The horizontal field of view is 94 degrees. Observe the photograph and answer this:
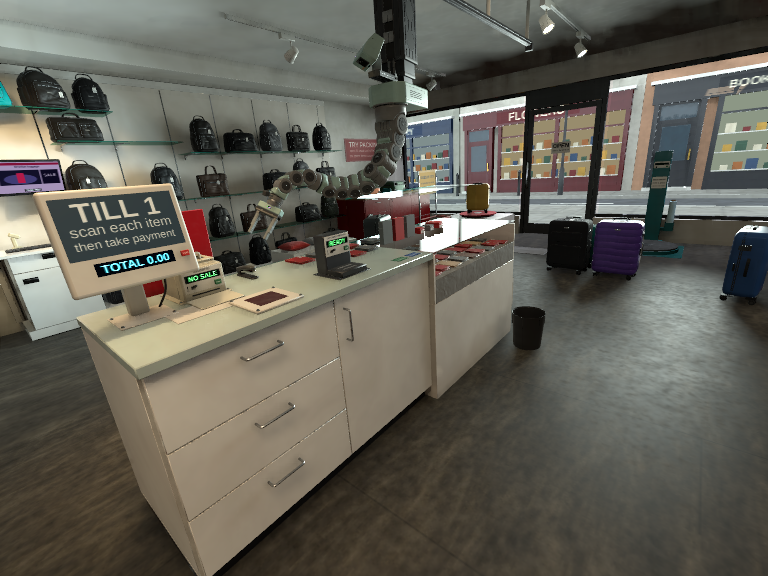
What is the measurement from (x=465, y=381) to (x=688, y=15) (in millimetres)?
5054

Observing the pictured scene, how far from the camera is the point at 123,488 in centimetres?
171.9

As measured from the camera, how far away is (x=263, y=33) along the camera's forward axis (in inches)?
146.99

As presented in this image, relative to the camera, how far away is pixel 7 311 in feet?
12.167

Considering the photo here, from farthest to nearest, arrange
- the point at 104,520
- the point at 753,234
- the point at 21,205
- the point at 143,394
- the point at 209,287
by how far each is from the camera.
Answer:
the point at 21,205 → the point at 753,234 → the point at 104,520 → the point at 209,287 → the point at 143,394

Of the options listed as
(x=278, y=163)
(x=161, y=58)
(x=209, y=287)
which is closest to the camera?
(x=209, y=287)

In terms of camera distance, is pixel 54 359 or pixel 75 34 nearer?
pixel 54 359

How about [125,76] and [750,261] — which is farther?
[125,76]

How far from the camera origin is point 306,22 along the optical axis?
11.618ft

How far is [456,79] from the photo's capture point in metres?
6.392

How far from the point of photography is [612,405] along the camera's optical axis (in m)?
2.040

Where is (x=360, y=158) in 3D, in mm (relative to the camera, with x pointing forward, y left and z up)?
(7165, 468, 2579)

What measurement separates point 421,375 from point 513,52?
16.651 ft

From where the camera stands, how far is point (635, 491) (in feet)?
4.970

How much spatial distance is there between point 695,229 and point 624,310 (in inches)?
128.59

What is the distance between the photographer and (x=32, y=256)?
3392 mm

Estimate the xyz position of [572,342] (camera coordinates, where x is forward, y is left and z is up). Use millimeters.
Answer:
(2759, -1446, -418)

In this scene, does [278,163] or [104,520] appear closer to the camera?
[104,520]

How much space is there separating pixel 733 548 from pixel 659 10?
5033mm

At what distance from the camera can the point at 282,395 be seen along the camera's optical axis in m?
1.322

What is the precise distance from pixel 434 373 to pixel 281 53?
14.179 ft

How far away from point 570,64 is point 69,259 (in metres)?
6.898

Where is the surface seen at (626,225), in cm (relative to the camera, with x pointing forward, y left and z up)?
(384.5, -259.2, 66.8)
